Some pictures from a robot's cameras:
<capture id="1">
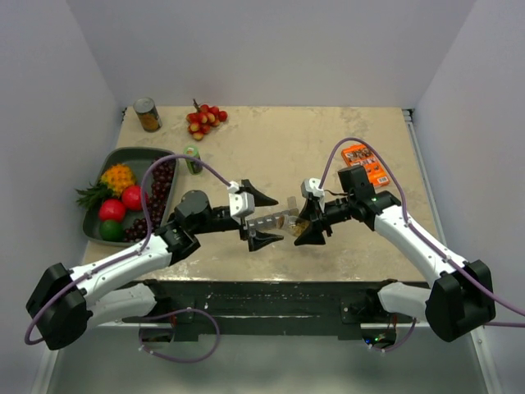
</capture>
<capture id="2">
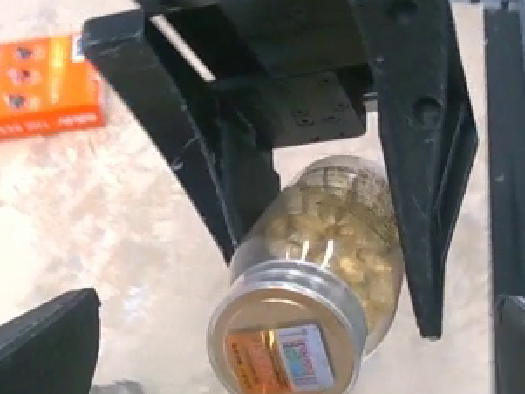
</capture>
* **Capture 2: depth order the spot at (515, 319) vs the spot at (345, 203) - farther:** the spot at (345, 203)
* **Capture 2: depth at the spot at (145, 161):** 52.9 cm
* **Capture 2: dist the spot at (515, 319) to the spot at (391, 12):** 8.3 cm
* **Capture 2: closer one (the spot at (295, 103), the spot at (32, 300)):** the spot at (295, 103)
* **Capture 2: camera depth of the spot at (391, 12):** 16.9 cm
